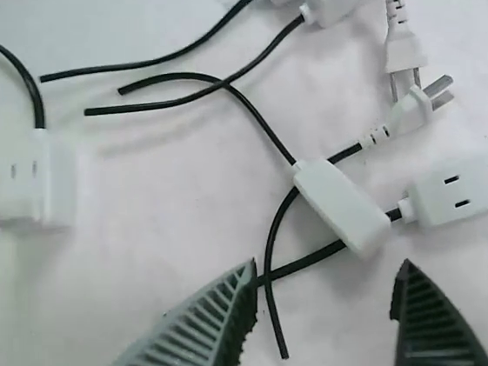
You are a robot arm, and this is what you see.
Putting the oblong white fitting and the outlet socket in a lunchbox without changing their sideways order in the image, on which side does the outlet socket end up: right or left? right
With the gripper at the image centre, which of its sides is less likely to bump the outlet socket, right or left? left
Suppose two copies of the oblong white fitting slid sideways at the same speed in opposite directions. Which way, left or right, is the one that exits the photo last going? left
